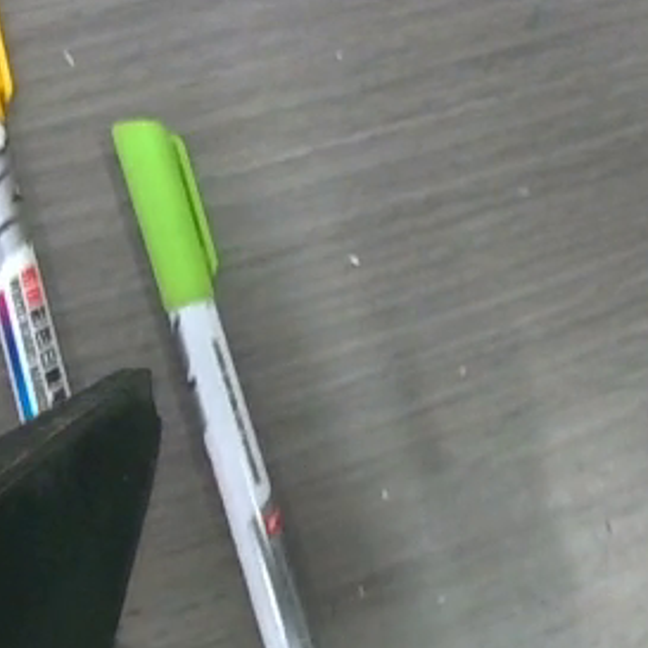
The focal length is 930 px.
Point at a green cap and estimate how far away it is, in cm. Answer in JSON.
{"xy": [150, 155], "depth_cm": 19.8}
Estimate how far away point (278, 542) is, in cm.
19.4
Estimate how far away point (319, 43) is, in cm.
22.1
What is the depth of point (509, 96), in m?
0.228
